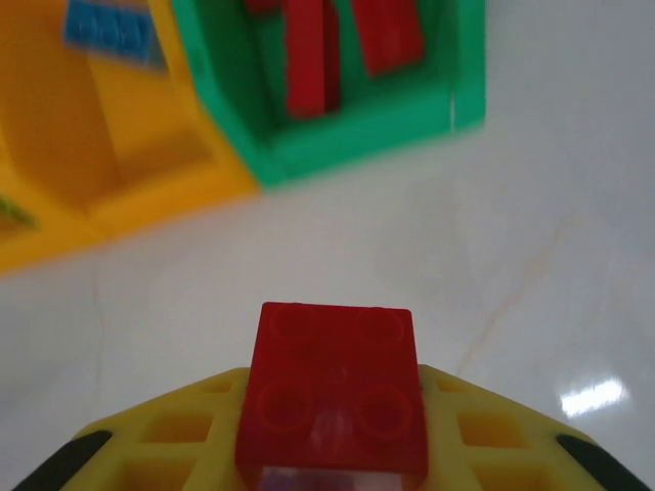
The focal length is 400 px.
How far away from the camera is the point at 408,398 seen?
0.06 meters

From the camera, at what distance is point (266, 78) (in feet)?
0.79

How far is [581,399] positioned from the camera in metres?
0.23

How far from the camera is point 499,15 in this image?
21.5 centimetres

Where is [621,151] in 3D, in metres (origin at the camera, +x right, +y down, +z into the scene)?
(0.155, -0.049, 0.208)

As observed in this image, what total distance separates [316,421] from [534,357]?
0.21 meters

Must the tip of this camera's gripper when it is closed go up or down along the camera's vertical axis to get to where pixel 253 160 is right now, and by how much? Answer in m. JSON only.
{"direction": "up", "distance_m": 0.077}

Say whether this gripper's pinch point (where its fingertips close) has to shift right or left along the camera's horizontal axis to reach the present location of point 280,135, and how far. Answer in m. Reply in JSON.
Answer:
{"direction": "left", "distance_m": 0.024}

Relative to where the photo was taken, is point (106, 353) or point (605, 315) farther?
point (106, 353)

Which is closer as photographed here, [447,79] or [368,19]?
[447,79]

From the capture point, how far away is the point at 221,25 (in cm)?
19.6

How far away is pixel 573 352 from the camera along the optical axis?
8.84 inches

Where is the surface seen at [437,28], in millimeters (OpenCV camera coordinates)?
(55, -107, 196)

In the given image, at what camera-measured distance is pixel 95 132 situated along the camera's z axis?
10.43 inches

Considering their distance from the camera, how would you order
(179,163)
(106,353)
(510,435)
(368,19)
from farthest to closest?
(106,353)
(179,163)
(368,19)
(510,435)

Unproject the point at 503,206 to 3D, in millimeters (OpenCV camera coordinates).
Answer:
(100, -22, 225)

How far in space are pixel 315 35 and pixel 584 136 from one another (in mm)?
152

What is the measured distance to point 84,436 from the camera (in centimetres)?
6.2

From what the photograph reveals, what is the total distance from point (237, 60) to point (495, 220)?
0.538ft

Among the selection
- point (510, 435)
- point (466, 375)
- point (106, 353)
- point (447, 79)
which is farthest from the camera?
point (106, 353)

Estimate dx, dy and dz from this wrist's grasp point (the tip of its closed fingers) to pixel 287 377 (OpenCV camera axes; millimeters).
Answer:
(-8, -12, -27)

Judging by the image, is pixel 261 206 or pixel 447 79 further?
pixel 261 206

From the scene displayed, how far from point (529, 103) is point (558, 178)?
0.142 ft

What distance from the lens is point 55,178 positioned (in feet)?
0.75

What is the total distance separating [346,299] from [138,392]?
0.18 meters

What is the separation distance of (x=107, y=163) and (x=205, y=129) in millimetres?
119

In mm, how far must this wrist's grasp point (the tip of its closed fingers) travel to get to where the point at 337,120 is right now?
141
